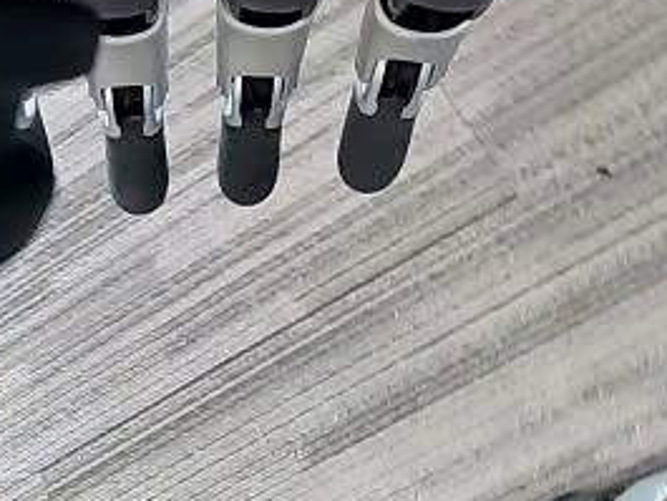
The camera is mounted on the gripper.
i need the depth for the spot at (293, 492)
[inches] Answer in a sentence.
The range from the camera to the spot at (293, 492) is 22.2 in.
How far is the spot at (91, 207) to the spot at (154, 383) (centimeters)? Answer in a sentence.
The Euclidean distance from the spot at (91, 207) to the spot at (154, 383) measures 16.8 cm.
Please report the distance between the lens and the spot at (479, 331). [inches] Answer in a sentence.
The depth of the spot at (479, 331) is 22.3 in.
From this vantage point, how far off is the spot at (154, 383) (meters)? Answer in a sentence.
Measured from the camera, the spot at (154, 383) is 0.596 m away.
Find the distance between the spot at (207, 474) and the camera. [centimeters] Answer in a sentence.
Along the camera's viewing axis, the spot at (207, 474) is 57.3 cm out.
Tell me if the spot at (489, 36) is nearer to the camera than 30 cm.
no
